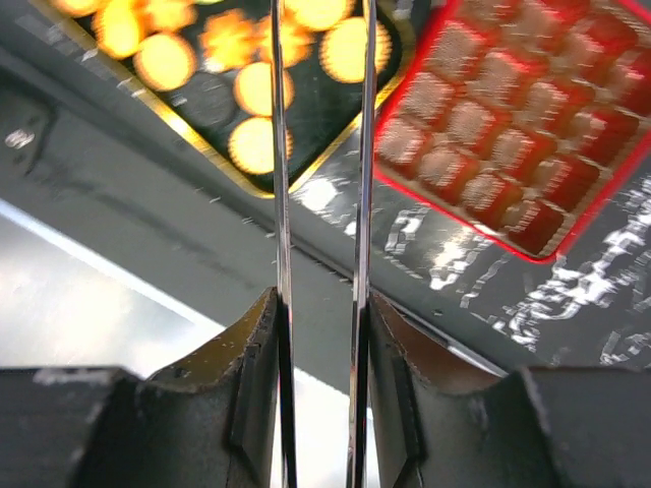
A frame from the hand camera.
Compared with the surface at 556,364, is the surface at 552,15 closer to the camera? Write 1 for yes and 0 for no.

1

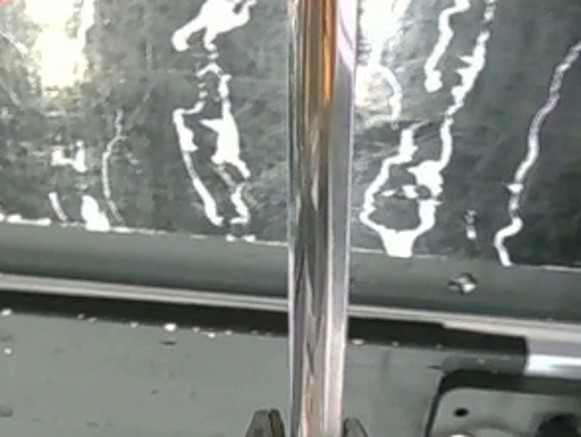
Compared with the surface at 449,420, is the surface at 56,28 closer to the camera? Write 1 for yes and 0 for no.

1

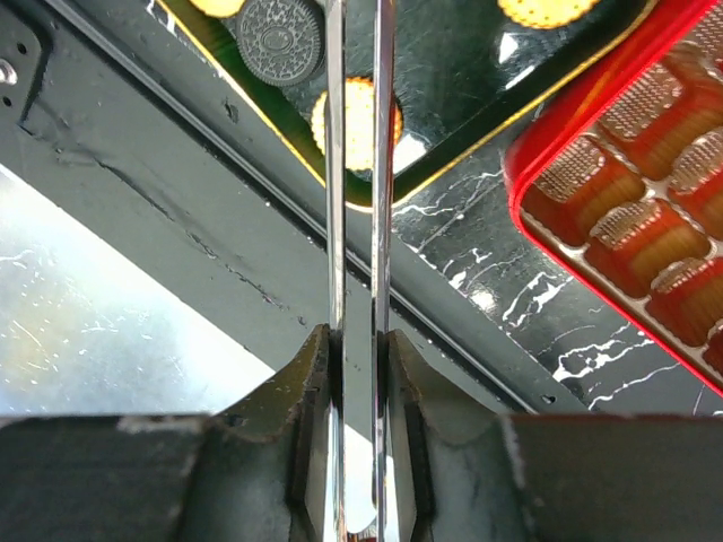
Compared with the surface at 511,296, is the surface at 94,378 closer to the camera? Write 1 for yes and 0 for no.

0

